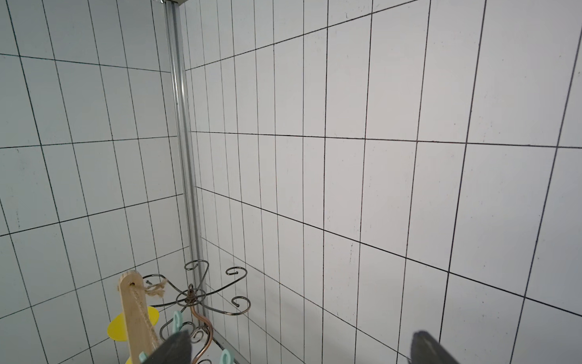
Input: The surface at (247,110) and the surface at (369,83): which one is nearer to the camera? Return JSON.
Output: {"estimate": "surface at (369,83)"}
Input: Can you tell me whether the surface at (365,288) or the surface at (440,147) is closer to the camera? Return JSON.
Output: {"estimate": "surface at (440,147)"}
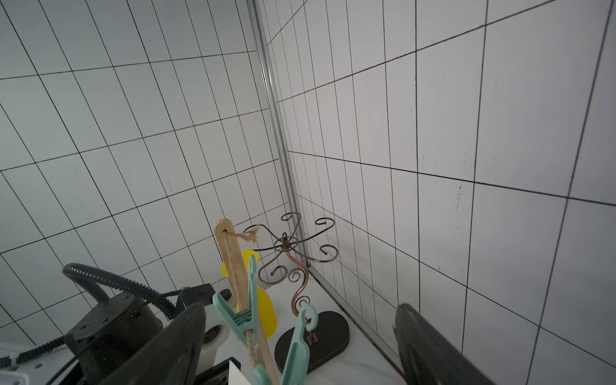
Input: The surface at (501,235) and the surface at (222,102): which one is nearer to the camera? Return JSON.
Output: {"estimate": "surface at (501,235)"}
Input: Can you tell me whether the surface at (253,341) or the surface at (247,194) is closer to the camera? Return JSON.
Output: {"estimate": "surface at (253,341)"}
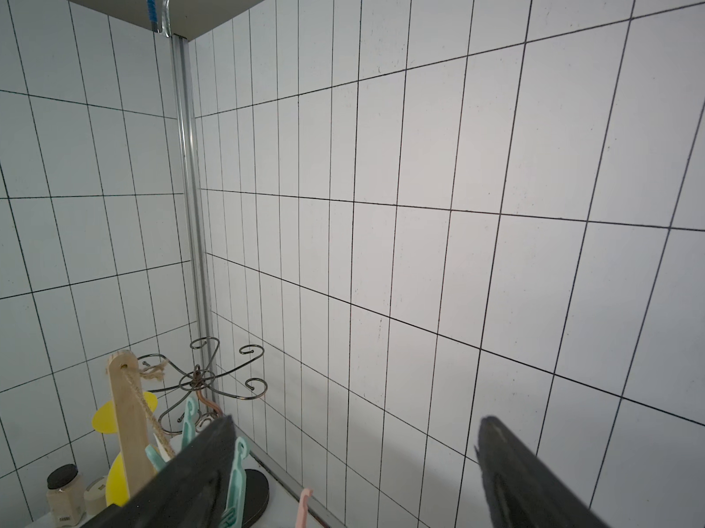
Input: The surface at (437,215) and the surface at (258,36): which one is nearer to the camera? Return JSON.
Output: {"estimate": "surface at (437,215)"}
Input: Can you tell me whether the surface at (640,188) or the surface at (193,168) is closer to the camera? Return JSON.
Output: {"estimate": "surface at (640,188)"}
